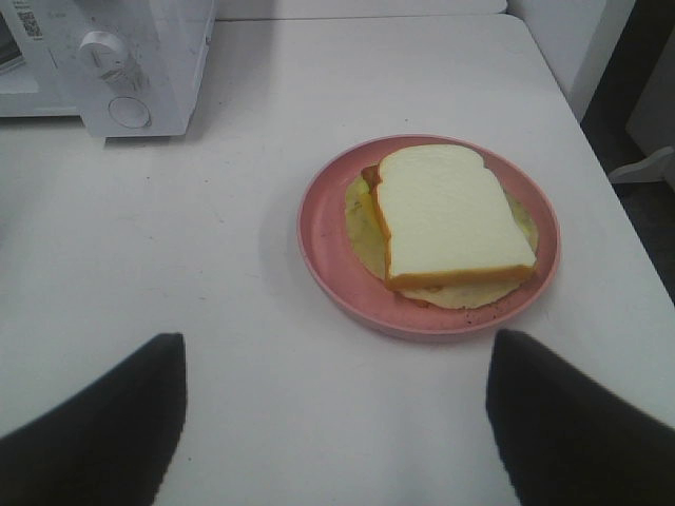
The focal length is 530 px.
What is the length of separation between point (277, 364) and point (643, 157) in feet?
5.221

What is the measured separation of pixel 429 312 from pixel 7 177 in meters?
0.411

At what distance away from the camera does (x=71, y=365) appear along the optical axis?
383 mm

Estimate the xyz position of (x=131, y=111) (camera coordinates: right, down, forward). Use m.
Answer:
(-0.190, -0.112, 0.489)

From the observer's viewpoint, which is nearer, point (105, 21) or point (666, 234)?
point (105, 21)

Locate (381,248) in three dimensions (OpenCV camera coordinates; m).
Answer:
(0.035, 0.012, 0.416)

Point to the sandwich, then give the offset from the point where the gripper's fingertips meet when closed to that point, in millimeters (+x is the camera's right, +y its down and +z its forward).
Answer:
(448, 217), offset (84, -43, 280)

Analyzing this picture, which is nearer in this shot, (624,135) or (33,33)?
(33,33)

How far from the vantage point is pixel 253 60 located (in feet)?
2.059

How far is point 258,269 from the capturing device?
1.427 feet

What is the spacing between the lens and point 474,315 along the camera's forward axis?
40.0 cm

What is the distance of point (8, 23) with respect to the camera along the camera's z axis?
42.1cm

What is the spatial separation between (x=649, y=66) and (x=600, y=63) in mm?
1339

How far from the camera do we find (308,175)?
0.505 m

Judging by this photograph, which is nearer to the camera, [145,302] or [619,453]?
[619,453]

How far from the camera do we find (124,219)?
47.0 centimetres

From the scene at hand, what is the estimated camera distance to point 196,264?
0.438 m

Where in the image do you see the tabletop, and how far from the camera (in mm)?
(211, 244), 452 mm

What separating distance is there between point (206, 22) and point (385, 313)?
1.358ft
